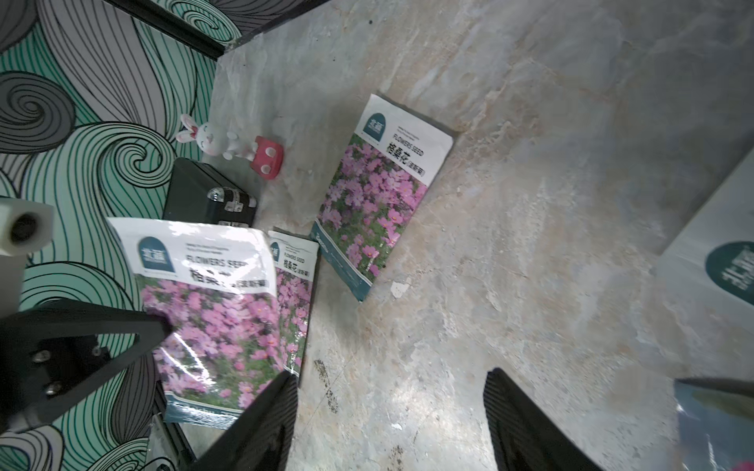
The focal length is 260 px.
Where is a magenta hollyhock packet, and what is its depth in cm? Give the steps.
Location: (396, 151)
Endpoints: (334, 267), (414, 116)
Span in pixels = √((414 − 334)² + (267 − 116)²) = 171 px
Real span ≈ 16.7 cm
Distance = focal length × real span / span in pixels = 260 × 16.7 / 171 = 25.4 cm
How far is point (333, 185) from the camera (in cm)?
30.7
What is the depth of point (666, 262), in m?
0.14
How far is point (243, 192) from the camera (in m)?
0.40
